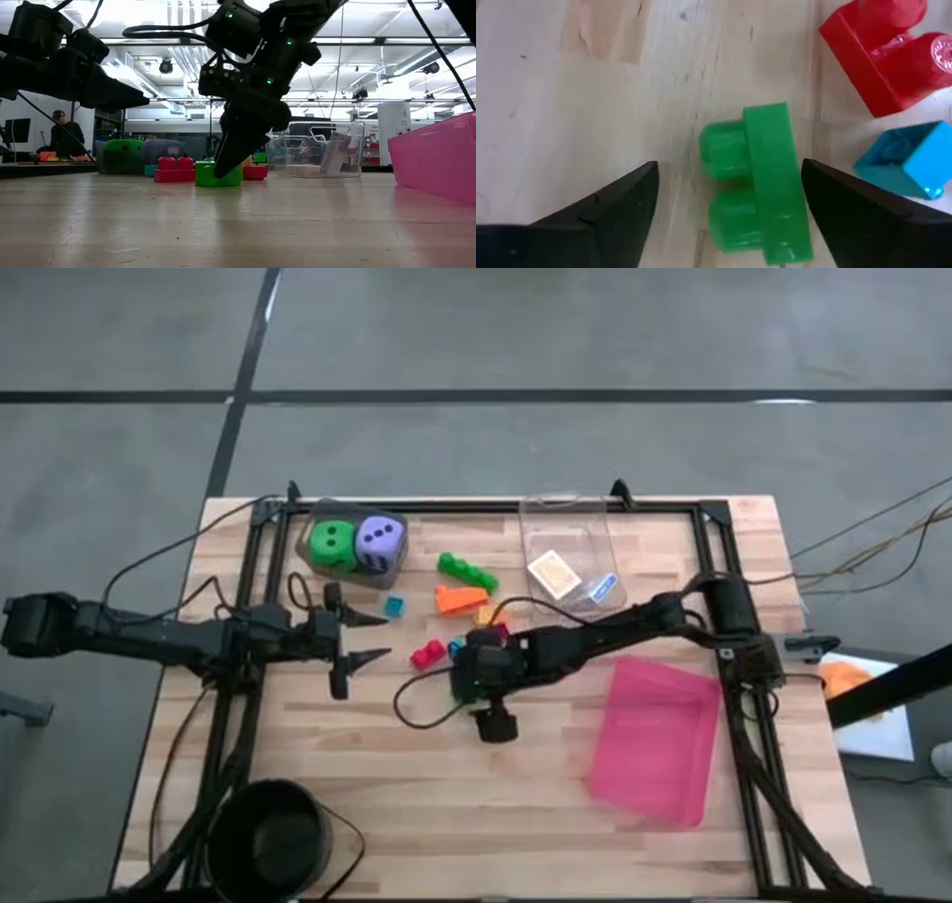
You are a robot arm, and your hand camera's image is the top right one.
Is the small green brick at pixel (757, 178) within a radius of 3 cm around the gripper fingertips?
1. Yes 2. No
1. Yes
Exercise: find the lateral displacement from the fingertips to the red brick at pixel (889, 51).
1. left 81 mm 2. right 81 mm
2. right 81 mm
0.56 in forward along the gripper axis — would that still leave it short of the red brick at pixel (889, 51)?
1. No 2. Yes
2. Yes
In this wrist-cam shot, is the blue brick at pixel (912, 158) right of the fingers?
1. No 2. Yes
2. Yes
